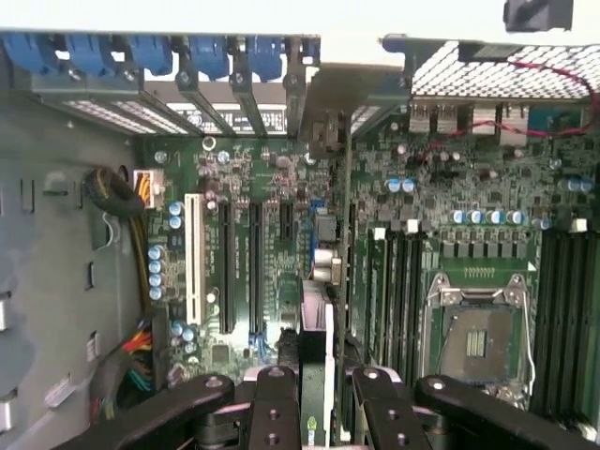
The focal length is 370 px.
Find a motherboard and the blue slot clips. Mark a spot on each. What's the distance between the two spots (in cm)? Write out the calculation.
Motherboard: at (253, 244), depth ≈ 24.8 cm
Blue slot clips: at (150, 56), depth ≈ 12.6 cm
Gap across the image ≈ 7.2 cm
Depth gap = 24.8 − 12.6 = 12.2 cm
Distance = √(gap across the image² + depth gap²) = √(7.2² + 12.2²) = 14.2 cm
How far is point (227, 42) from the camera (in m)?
0.128
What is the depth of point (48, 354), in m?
0.161
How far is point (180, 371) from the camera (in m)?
0.258
